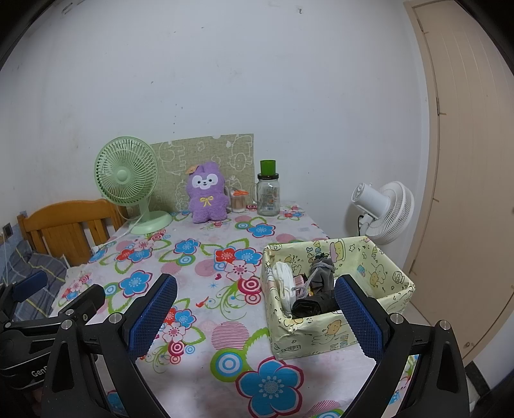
> Is there more horizontal room between the white floor fan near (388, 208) and the left edge of the photo than between it and the right edge?
yes
> Assuming the lens faces south, is the white floor fan west or east of the purple plush toy?
west
